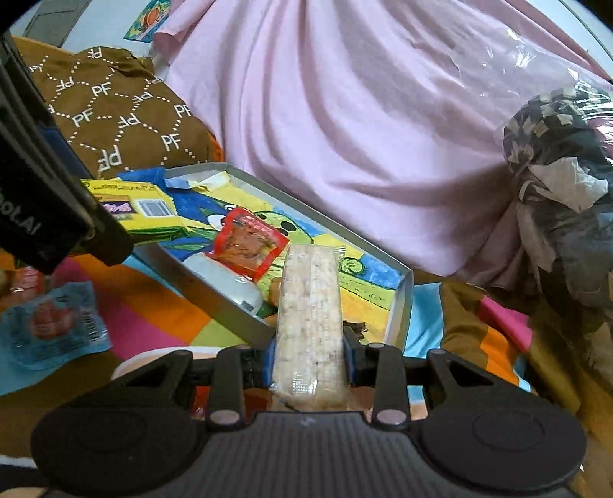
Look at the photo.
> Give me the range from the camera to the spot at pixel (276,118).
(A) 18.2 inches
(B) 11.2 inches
(A) 18.2 inches
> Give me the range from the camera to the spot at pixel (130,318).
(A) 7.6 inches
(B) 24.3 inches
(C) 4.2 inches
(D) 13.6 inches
(A) 7.6 inches
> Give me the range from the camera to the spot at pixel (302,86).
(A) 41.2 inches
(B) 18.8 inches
(B) 18.8 inches
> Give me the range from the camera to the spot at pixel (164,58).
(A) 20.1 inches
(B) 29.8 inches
(A) 20.1 inches
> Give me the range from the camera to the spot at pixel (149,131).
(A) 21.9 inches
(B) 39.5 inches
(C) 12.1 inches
(C) 12.1 inches
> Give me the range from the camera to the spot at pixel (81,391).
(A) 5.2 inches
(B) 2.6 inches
(A) 5.2 inches
